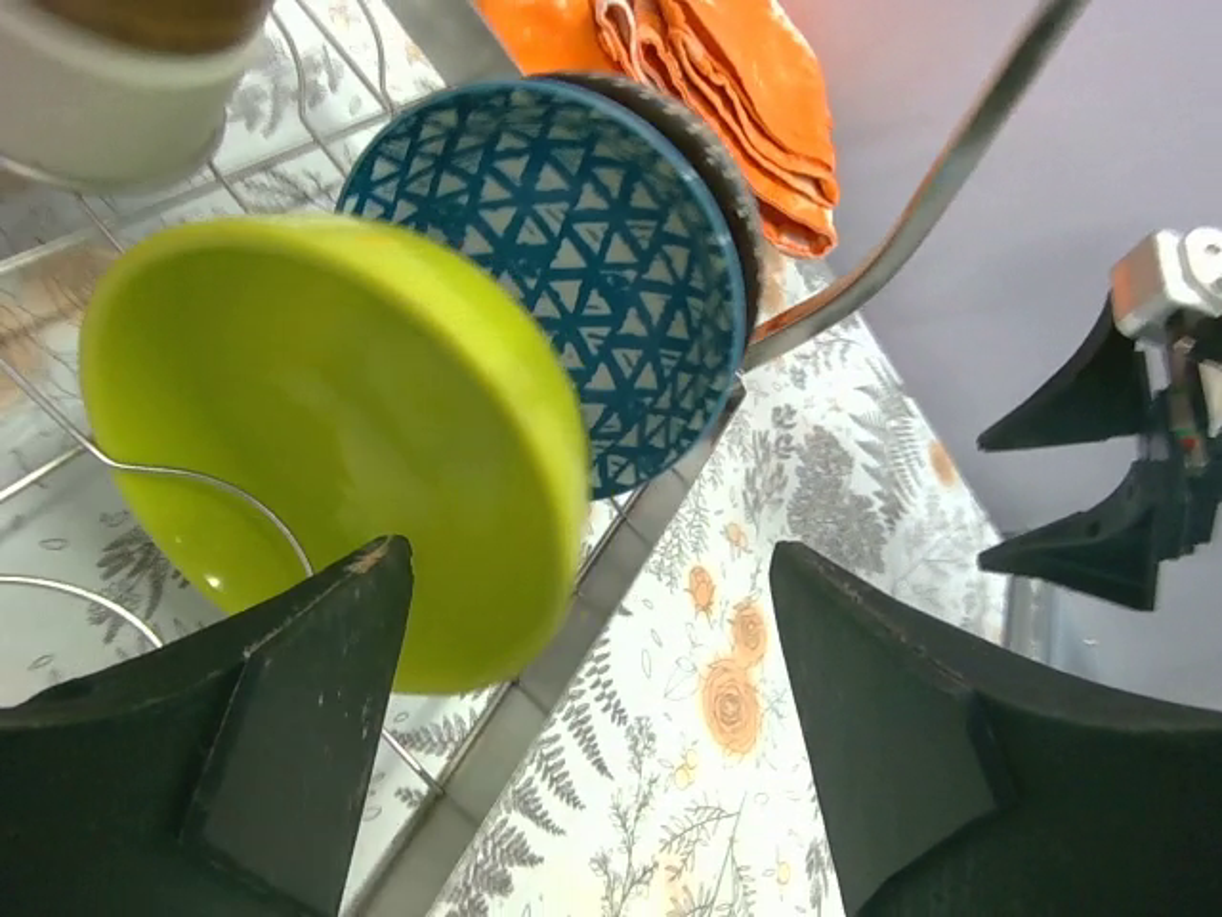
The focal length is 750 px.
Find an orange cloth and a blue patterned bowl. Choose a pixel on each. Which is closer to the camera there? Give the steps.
Orange cloth: pixel (732, 58), depth ≈ 40.4 cm
Blue patterned bowl: pixel (541, 180), depth ≈ 21.2 cm
Compare the depths: 21.2 < 40.4
Answer: blue patterned bowl
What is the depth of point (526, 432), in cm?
13.0
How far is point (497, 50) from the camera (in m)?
0.265
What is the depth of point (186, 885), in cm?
7.3
